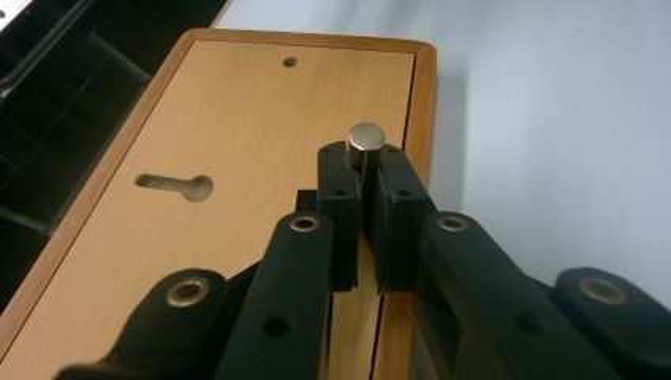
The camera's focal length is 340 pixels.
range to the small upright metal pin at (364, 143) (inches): 3.6
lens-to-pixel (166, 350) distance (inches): 1.9
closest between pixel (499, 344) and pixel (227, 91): pixel (499, 344)
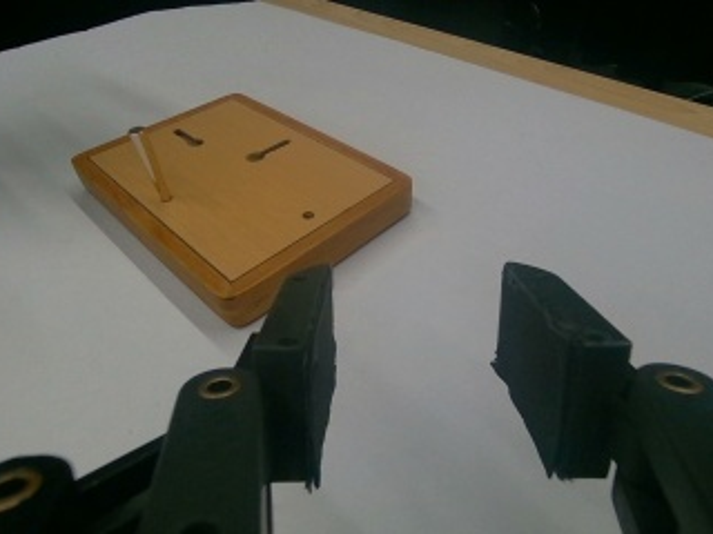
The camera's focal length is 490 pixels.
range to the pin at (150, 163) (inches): 9.8
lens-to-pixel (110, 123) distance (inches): 14.3
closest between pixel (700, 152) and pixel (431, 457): pixel (431, 457)
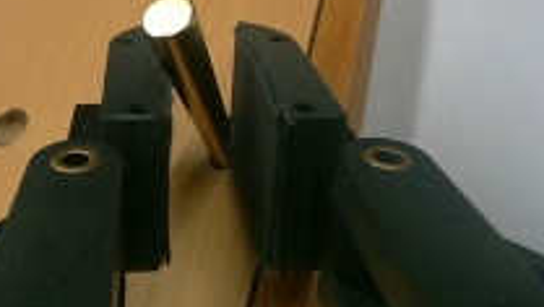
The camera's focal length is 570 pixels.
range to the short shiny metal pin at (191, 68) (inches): 3.5
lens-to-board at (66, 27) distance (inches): 5.7
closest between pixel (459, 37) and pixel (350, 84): pixel (350, 84)
